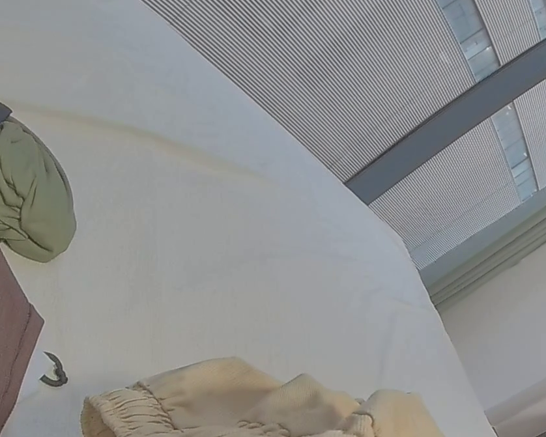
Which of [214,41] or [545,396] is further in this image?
[545,396]

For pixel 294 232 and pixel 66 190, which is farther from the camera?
pixel 294 232

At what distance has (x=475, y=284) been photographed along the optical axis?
184.9 centimetres

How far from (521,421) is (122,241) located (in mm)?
2686

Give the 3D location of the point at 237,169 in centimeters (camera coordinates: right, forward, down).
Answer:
(-7.1, 69.1, -9.8)

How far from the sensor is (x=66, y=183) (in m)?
0.311

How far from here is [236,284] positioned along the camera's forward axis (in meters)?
0.451

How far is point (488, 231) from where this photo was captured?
1655 millimetres

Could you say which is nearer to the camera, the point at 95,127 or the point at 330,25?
the point at 95,127

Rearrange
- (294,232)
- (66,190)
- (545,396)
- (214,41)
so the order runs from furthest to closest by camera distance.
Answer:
(545,396) > (214,41) > (294,232) > (66,190)

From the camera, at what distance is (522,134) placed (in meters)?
1.404

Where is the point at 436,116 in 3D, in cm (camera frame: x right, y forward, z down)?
(71.5, 142.2, -49.2)

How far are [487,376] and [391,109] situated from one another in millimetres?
1635

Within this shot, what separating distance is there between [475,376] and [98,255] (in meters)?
2.131

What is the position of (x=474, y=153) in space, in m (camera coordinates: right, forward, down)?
(0.950, 1.463, -0.357)

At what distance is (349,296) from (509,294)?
169.4 centimetres

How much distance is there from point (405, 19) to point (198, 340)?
52.58 inches

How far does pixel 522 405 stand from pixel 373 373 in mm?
2031

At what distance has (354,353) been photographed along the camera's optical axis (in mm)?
547

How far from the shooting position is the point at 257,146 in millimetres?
875

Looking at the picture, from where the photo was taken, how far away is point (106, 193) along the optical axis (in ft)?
1.264

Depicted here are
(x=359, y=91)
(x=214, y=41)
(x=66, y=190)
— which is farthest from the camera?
(x=359, y=91)

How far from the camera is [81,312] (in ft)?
0.892
